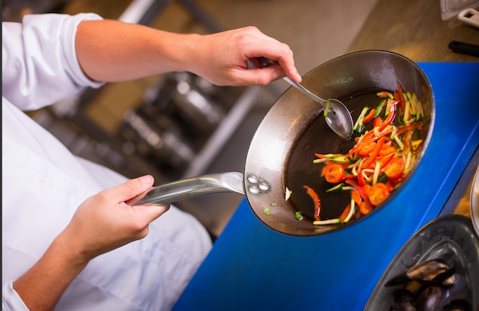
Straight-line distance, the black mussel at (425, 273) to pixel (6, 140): 58.5cm.
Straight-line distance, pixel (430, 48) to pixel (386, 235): 31.8cm.
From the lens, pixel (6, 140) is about 92.2cm away.
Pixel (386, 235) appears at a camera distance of 86.3cm.
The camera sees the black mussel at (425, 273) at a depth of 73.3cm.
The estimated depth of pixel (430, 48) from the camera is 100.3cm.
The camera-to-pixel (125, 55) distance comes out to 97.7cm.
